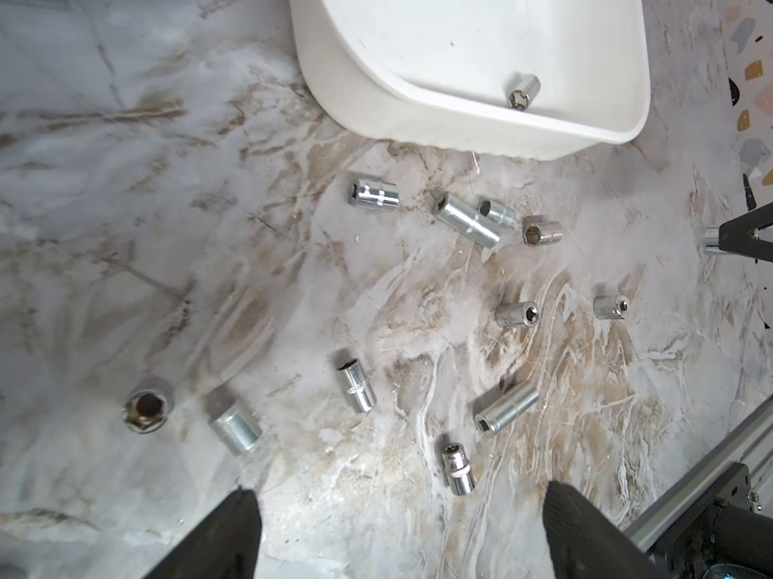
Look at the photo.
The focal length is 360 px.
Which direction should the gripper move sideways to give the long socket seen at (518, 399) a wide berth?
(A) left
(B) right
(A) left
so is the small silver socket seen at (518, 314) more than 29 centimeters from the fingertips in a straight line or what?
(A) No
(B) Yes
(A) No
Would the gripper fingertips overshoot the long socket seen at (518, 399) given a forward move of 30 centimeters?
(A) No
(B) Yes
(B) Yes
